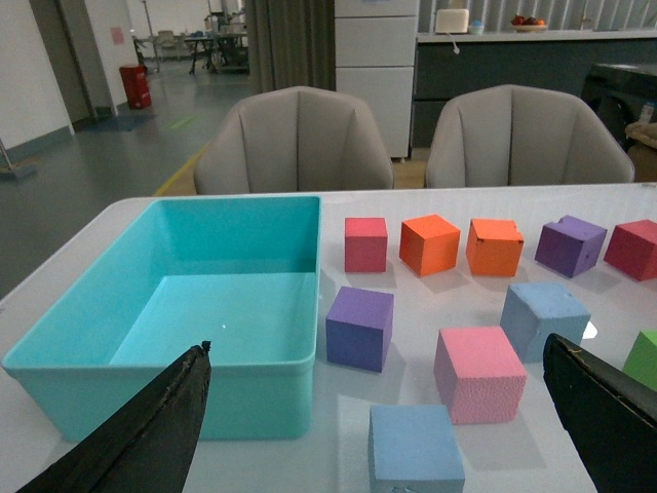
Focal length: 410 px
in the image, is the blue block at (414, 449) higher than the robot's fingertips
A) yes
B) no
B
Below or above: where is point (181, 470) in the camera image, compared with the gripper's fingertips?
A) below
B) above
A
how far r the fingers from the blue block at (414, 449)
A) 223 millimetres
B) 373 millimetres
A
